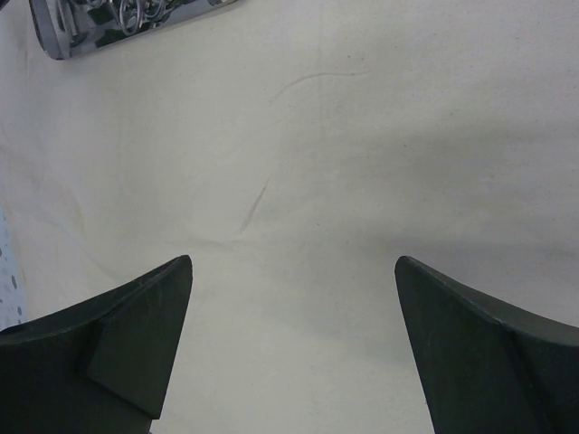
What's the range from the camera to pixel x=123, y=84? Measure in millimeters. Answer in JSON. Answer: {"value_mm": 282}
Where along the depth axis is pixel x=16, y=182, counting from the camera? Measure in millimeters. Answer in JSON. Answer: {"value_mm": 416}
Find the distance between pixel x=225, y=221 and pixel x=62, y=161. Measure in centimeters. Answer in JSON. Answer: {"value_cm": 21.4}
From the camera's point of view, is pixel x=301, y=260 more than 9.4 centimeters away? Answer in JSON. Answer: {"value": true}
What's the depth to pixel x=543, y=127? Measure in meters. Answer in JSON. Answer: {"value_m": 0.153}
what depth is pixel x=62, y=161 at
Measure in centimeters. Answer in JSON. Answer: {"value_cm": 35.2}
